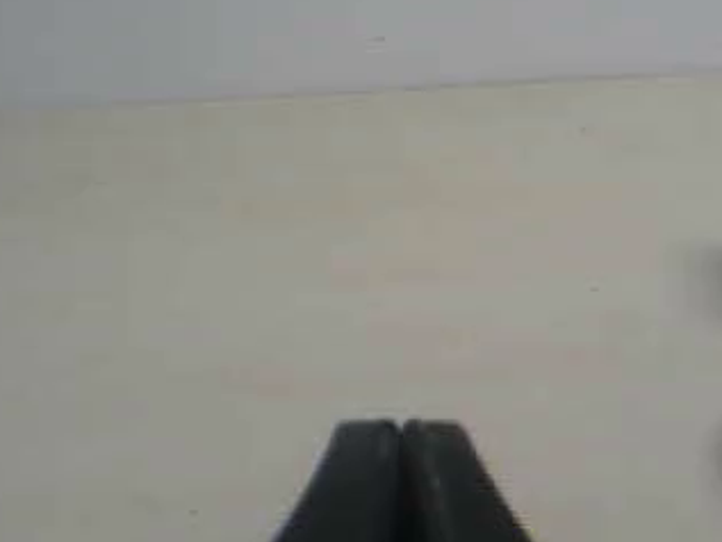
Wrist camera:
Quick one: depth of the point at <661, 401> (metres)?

0.424 metres.

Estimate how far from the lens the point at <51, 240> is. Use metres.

0.570 metres.

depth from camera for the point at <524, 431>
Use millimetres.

418 millimetres.

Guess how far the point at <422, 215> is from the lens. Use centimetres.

55.7 centimetres.

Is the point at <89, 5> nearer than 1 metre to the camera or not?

Yep.

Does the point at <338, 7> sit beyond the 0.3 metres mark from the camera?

Yep.

